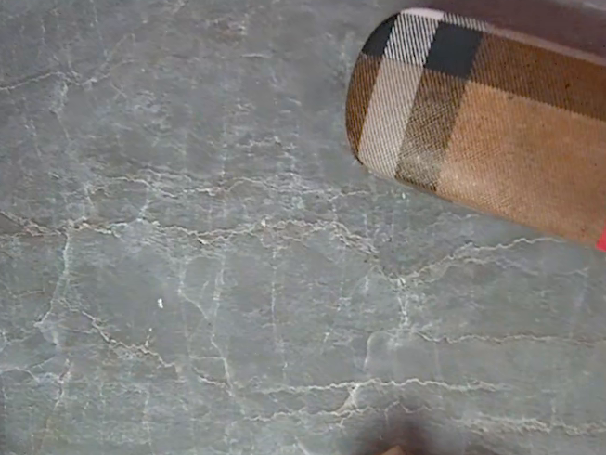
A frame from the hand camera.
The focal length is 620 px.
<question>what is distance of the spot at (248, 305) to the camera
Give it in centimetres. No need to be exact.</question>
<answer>About 27 centimetres</answer>
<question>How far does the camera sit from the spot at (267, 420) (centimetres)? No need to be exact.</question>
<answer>About 26 centimetres</answer>
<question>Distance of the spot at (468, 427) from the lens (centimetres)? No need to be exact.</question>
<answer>About 24 centimetres</answer>
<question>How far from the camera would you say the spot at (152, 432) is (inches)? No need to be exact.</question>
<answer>About 11 inches</answer>
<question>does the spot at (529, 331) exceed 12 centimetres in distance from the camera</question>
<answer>Yes</answer>
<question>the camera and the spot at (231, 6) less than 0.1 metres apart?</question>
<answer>No</answer>
